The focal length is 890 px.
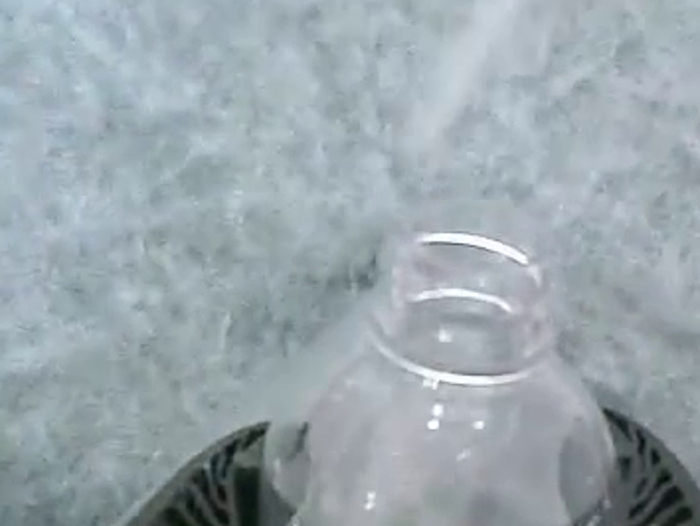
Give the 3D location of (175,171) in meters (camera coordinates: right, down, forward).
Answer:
(-0.042, -0.022, 0.226)

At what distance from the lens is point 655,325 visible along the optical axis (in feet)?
0.73

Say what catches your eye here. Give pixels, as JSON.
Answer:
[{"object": "open bottle", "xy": [455, 305]}]

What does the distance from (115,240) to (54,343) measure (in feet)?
0.09

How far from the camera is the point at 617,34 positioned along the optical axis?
262 millimetres

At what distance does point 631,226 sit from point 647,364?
39 mm

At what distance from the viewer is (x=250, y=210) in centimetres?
22.4

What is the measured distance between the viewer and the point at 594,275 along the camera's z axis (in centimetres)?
22.7

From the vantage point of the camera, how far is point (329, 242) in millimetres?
222

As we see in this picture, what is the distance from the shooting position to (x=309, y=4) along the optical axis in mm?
252

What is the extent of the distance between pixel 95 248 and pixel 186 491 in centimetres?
11.3

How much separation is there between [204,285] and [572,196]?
98 mm

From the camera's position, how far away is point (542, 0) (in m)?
0.26

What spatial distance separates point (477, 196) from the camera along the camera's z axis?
232mm

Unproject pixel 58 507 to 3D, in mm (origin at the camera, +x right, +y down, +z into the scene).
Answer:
(-59, 50, 192)
